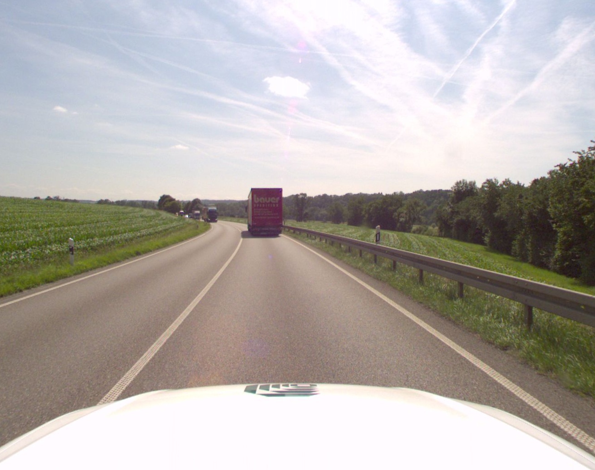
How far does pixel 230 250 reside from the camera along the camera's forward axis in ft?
67.7

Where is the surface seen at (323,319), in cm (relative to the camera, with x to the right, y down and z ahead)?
(37, 125, 684)

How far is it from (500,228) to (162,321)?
67338mm

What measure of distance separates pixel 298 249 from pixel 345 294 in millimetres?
11806

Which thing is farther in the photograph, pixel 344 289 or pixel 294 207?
pixel 294 207

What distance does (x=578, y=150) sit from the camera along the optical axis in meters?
34.2

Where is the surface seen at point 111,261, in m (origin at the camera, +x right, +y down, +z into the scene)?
(-6.50, 0.90, 15.16)

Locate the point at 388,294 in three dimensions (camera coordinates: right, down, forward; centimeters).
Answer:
(177, 113, 892)

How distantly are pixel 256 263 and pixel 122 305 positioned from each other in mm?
7196

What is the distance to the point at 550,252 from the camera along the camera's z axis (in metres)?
41.1

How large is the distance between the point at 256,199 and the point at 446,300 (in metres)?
28.5

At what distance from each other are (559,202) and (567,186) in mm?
2345

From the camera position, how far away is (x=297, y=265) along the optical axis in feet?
46.6

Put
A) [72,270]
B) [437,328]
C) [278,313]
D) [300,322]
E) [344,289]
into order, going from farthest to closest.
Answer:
1. [72,270]
2. [344,289]
3. [278,313]
4. [300,322]
5. [437,328]

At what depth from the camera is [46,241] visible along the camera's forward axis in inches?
1039

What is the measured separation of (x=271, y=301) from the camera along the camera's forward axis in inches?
320

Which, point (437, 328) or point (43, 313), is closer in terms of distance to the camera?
point (437, 328)

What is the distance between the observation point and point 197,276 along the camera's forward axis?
1157 centimetres

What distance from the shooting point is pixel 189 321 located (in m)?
6.58

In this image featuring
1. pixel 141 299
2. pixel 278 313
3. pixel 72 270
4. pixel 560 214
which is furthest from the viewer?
pixel 560 214

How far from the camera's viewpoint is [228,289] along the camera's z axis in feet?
31.4

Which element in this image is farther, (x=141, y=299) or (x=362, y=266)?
(x=362, y=266)

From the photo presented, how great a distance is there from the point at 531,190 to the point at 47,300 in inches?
2063
